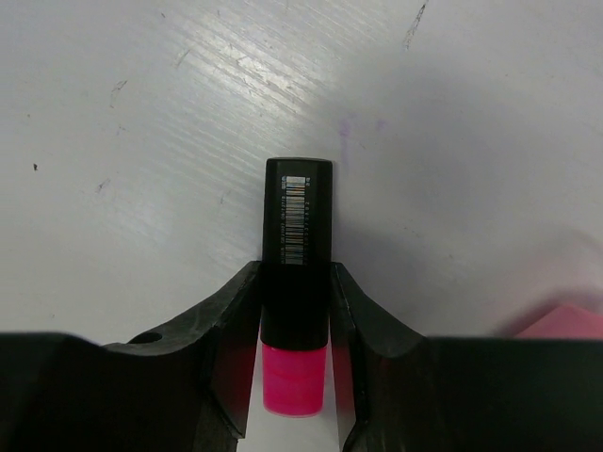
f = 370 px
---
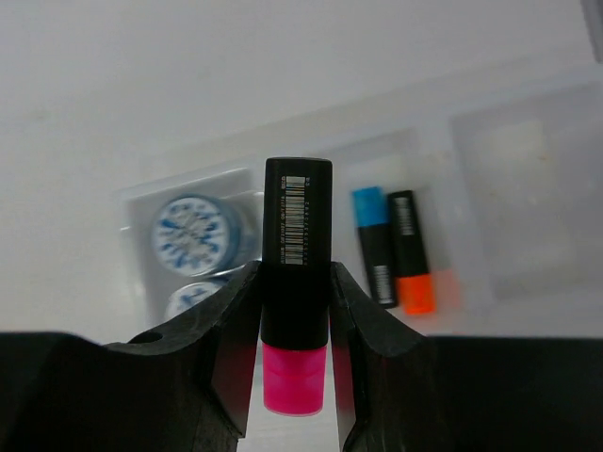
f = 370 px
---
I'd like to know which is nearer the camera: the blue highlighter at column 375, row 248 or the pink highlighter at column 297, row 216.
The pink highlighter
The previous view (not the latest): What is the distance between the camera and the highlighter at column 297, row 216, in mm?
Approx. 131 millimetres
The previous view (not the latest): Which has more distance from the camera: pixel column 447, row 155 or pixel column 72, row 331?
Pixel column 72, row 331
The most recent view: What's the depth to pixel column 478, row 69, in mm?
Approx. 325 millimetres
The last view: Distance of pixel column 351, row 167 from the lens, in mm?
Approx. 334 millimetres
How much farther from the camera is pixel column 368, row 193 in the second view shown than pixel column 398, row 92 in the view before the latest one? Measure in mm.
191 millimetres
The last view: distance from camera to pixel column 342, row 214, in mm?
Approx. 335 millimetres
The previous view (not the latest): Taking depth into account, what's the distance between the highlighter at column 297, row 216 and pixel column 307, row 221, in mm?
Approx. 4 millimetres
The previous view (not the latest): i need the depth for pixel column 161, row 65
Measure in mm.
Approx. 132 millimetres
